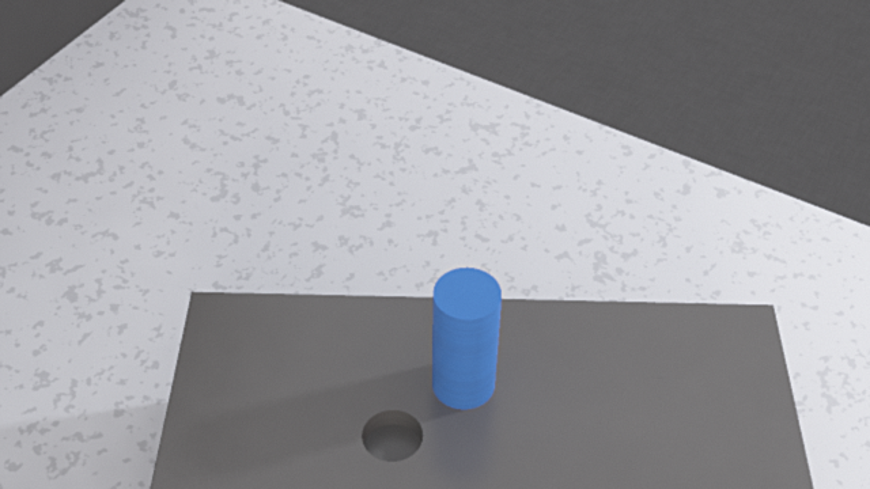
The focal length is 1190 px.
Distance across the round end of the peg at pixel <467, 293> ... 0.021 metres
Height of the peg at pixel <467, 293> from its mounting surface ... 0.048 metres
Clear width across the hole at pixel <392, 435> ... 0.020 metres
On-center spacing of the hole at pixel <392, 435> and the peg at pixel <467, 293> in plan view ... 0.032 metres
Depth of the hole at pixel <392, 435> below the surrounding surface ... 0.009 metres
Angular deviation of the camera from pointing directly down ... 43°
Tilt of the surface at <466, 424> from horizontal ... 0°
